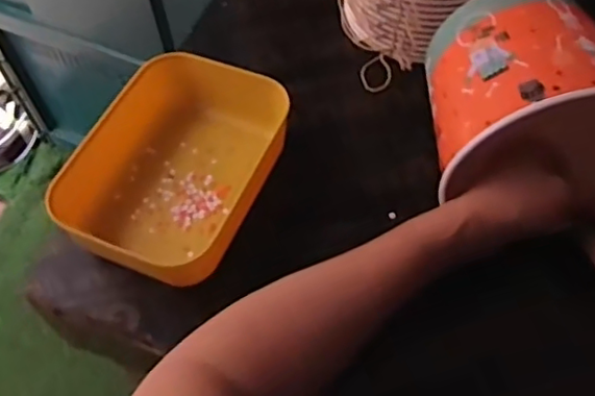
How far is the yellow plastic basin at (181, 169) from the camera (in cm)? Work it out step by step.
Edges: (226, 63), (115, 263)
Physical size: about 18.8 cm
Apparent size = sqrt((226 - 115)^2 + (263 - 63)^2) = 229 px
Focal length: about 640 px
Distance = focal length * physical size / apparent size = 640 * 18.8 / 229 = 52.5 cm
